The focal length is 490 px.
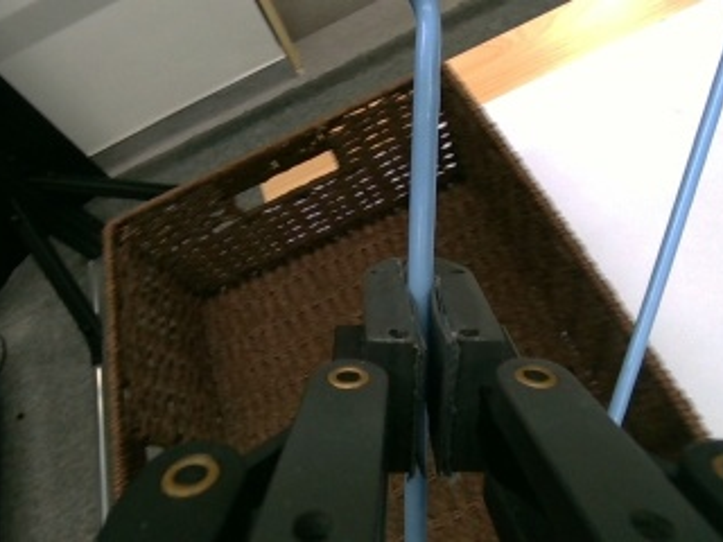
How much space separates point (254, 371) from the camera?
1.258 feet

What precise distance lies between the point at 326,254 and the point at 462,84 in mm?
175

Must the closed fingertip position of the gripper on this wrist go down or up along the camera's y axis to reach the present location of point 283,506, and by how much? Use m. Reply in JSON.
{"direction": "down", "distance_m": 0.017}

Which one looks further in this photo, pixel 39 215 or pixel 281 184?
pixel 39 215

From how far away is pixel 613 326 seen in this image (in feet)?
0.750

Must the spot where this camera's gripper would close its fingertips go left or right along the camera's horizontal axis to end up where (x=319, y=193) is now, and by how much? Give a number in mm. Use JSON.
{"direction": "left", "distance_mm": 42}

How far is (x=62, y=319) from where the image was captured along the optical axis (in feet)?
4.258

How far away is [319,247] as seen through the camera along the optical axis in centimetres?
41.7

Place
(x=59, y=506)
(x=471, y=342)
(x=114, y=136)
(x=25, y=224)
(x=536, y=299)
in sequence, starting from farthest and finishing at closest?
(x=114, y=136) → (x=25, y=224) → (x=59, y=506) → (x=536, y=299) → (x=471, y=342)

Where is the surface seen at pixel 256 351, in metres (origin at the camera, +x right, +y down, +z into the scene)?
(-0.083, 0.064, 0.390)

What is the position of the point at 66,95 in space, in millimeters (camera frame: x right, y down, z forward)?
(-771, -459, 1278)

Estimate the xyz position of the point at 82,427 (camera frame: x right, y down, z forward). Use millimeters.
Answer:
(-642, 362, 1125)

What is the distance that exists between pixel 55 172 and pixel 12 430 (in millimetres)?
631

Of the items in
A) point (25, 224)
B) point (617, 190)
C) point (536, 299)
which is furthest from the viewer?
point (25, 224)

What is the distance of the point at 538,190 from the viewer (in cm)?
24.8

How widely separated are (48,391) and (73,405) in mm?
98

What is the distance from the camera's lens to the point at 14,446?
115.9cm

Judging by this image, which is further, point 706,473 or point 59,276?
point 59,276

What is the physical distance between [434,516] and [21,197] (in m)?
1.169

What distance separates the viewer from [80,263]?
1.377 meters

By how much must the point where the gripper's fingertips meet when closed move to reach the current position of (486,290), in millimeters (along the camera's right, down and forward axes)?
(82, 7, 245)

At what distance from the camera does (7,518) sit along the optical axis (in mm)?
1074

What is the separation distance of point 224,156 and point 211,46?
0.293 metres

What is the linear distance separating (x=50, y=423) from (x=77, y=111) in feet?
2.658

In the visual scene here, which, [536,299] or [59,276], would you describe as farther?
[59,276]

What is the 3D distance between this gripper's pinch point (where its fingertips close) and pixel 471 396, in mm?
37

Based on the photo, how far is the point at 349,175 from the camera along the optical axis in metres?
0.372
